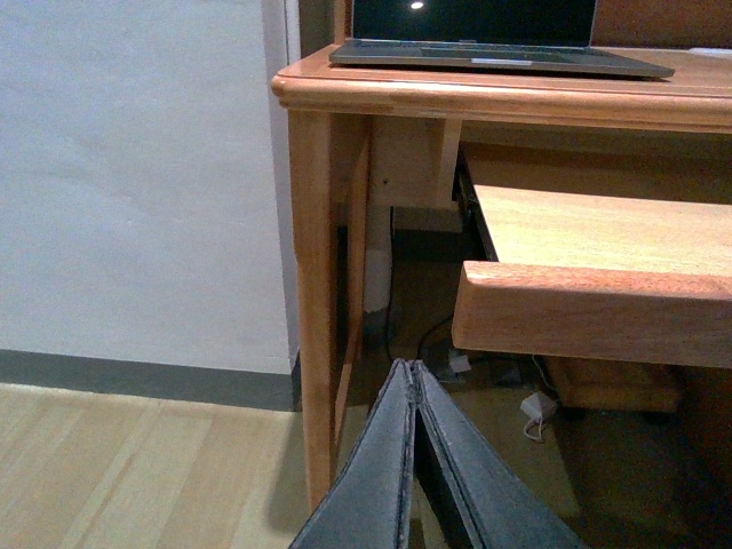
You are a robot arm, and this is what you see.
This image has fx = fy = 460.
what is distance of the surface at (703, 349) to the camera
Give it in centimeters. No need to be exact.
24 centimeters
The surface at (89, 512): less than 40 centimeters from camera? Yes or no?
No
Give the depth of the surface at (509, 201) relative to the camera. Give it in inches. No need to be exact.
14 inches
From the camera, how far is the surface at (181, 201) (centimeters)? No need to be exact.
74 centimeters
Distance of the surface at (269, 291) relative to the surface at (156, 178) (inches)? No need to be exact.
10 inches
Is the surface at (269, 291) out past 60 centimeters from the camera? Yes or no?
Yes
